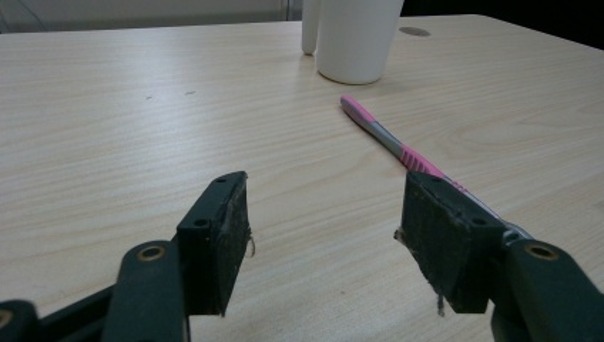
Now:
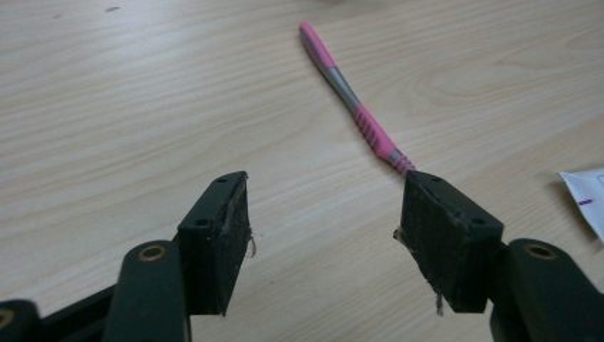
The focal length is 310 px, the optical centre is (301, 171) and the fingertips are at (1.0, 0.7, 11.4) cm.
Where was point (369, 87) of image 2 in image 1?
[408, 139]
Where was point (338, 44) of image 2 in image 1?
[374, 112]
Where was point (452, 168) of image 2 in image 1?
[505, 198]
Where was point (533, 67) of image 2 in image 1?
[554, 125]
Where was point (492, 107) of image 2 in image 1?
[526, 153]
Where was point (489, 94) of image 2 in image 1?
[520, 144]
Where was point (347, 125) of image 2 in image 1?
[394, 164]
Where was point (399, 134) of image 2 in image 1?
[444, 171]
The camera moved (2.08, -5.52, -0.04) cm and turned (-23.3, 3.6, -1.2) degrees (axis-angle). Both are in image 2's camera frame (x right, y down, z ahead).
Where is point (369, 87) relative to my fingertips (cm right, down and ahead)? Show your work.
Match in image 1: (408, 139)
Lens distortion: small
With the camera's turn undone = (408, 139) rotated by (23.3, -3.6, 1.2) degrees = (401, 3)
Shift in y = 3 − 87 = -84 px
Pixels from centre = 3 − 171 = -168 px
Depth = (focal length × move down − pixels from centre × move ahead) / shift = (310 × (-5.52) − (-168) × (-0.04)) / (-84) = (-1711.2 − 6.72) / (-84) = -1717.92 / (-84) = 20.5 cm
Right of the camera = (x − centre x) × depth / focal length = (369 − 301) × 20.5 / 310 = 4.5 cm
Down from the camera = (y − centre y) × depth / focal length = (87 − 171) × 20.5 / 310 = -5.6 cm
From the fingertips = (right, down, depth) − fingertips = (4.5, -5.6, 20.5) − (1.0, 0.7, 11.4) = (3.5, -6.3, 9.1) cm
If I closed now, would that point be between the fingertips? no
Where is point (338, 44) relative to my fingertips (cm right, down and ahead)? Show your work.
Match in image 1: (374, 112)
Lens distortion: small
With the camera's turn undone = (374, 112) rotated by (23.3, -3.6, 1.2) degrees = (368, -35)
Shift in y = -35 − 44 = -79 px
Pixels from centre = -35 − 171 = -206 px
Depth = (focal length × move down − pixels from centre × move ahead) / shift = (310 × (-5.52) − (-206) × (-0.04)) / (-79) = (-1711.2 − 8.24) / (-79) = -1719.44 / (-79) = 21.8 cm
Right of the camera = (x − centre x) × depth / focal length = (338 − 301) × 21.8 / 310 = 2.6 cm
Down from the camera = (y − centre y) × depth / focal length = (44 − 171) × 21.8 / 310 = -8.9 cm
From the fingertips = (right, down, depth) − fingertips = (2.6, -8.9, 21.8) − (1.0, 0.7, 11.4) = (1.6, -9.6, 10.4) cm
If I closed now, would that point be between the fingertips? no
